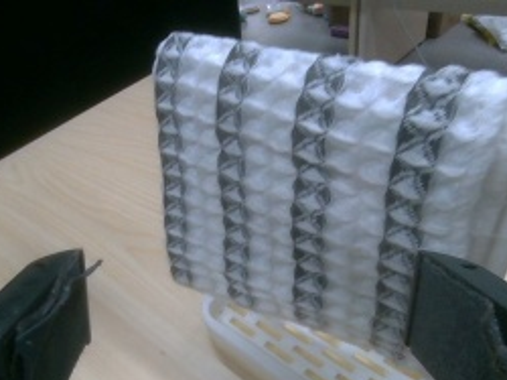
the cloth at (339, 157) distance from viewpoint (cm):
14.4
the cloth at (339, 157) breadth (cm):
13.5
